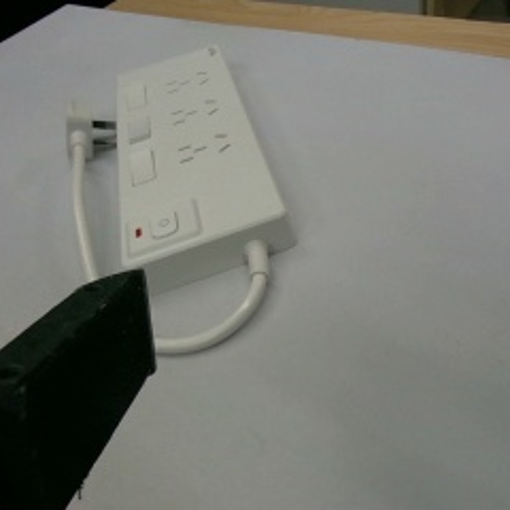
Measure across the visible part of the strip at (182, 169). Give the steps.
True size ~ 8.3 cm
Edge pixels: (119, 192), (257, 142)
Size in pixels = sqrt((257 - 119)**2 + (192 - 142)**2) = 147 px
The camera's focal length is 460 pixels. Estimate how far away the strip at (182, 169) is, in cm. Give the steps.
Distance from the camera = focal length * true size / size in pixels = 460 * 8.3 / 147 = 26.0 cm
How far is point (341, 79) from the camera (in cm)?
35.1
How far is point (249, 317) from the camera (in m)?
0.22
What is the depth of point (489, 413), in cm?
17.6
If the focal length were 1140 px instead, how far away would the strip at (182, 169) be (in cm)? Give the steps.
Distance from the camera = focal length * true size / size in pixels = 1140 * 8.3 / 147 = 64.4 cm
